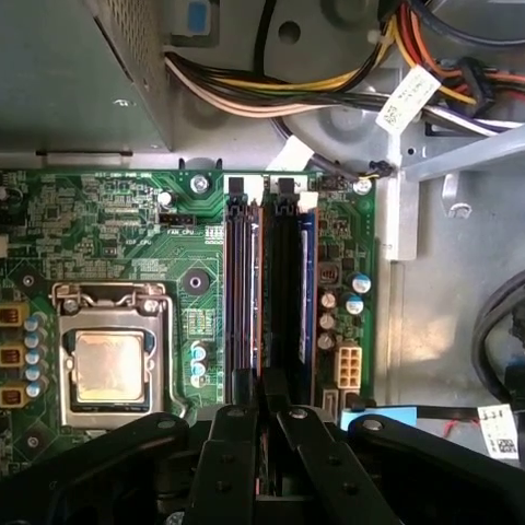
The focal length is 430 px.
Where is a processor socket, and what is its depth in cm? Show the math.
Pixel: (108, 358)
Edge pixels: (109, 331), (109, 403)
Apparent size = 403 − 331 = 72 px
True size ≈ 3.2 cm
Distance = focal length × true size / apparent size = 430 × 3.2 / 72 = 19.1 cm
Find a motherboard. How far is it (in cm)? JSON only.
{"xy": [57, 305], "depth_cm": 19.0}
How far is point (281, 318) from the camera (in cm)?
17.4
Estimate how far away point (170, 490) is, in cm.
10.8
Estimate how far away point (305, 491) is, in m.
0.088
